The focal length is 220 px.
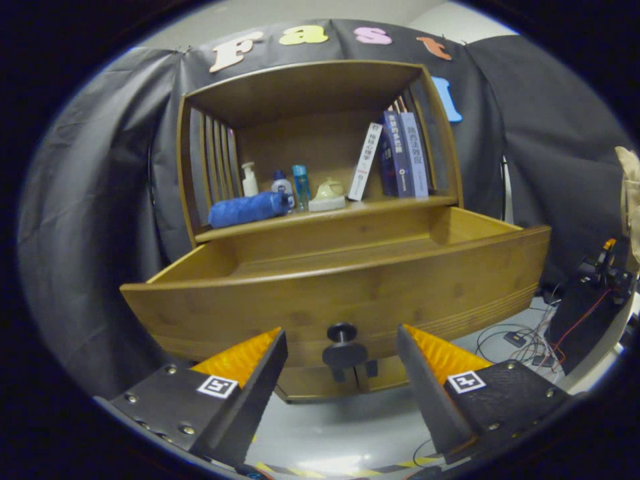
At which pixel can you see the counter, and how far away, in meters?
(377, 208), 0.373 meters

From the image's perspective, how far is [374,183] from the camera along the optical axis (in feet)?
2.205

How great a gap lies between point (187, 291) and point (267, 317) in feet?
0.291

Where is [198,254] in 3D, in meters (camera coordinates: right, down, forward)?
(-0.227, 0.028, 0.360)

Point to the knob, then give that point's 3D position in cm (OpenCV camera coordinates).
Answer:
[343,346], at (1.7, 10.1, 16.0)

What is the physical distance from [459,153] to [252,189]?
815mm

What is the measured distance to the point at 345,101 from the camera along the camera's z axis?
547mm

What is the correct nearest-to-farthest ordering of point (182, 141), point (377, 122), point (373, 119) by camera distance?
point (182, 141) → point (377, 122) → point (373, 119)

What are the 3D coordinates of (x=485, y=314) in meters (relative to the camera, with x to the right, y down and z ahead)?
(0.190, 0.098, 0.185)

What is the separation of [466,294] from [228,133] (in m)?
0.787

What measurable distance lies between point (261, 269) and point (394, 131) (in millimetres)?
493

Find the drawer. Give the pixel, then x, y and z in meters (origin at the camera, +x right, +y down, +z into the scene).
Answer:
(337, 293), at (0.014, 0.051, 0.176)

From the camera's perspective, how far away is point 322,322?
0.186m

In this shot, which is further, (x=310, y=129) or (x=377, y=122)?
(x=310, y=129)

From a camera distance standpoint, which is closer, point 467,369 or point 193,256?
point 467,369

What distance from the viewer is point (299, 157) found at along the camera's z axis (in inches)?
26.44

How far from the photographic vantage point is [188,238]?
696mm

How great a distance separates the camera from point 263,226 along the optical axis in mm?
385

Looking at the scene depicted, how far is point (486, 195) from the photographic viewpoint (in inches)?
29.74

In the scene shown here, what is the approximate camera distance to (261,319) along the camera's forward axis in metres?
0.188
